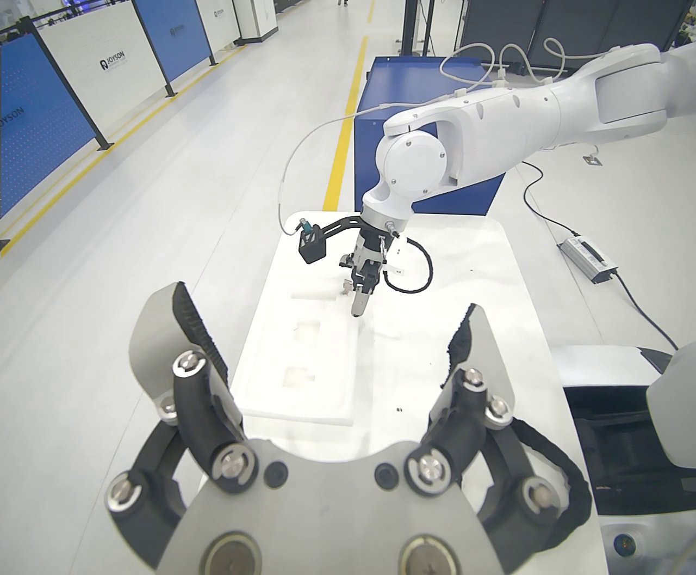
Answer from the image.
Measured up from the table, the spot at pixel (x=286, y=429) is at 0.0 cm.
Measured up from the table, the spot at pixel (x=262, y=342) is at 3.7 cm.
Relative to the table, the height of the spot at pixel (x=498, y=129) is 34.2 cm.
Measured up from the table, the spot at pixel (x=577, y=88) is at 38.1 cm.
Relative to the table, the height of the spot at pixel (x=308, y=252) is 20.3 cm.
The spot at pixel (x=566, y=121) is 34.9 cm above the table.
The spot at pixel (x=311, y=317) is 3.1 cm above the table.
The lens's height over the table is 47.2 cm.
